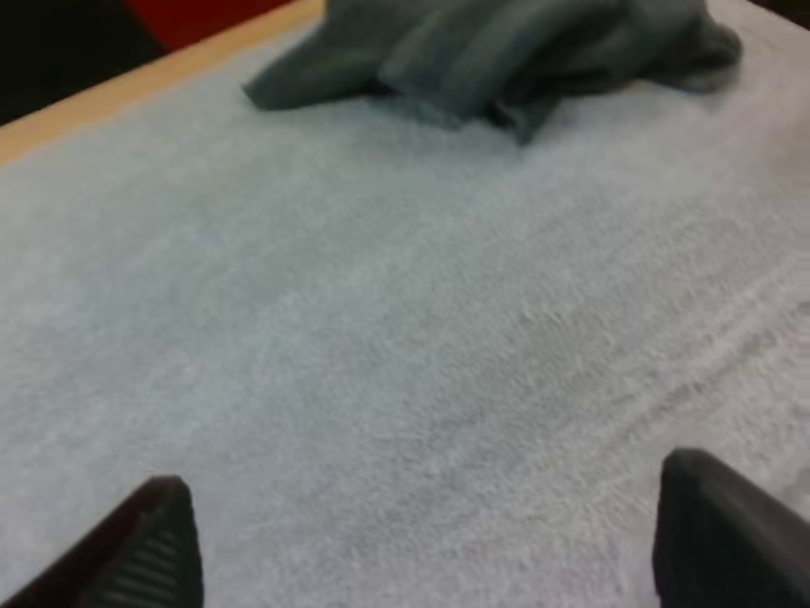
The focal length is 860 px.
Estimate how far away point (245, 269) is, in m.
0.50
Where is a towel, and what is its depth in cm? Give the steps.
Pixel: (499, 37)
Edge pixels: (319, 24), (725, 73)
Apparent size = sqrt((725 - 319)^2 + (73 - 24)^2) = 409 px
Physical size ≈ 28.8 cm
Distance from the camera = focal length * physical size / apparent size = 860 * 28.8 / 409 = 60.6 cm
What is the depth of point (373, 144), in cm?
56.9
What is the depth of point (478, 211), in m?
0.52
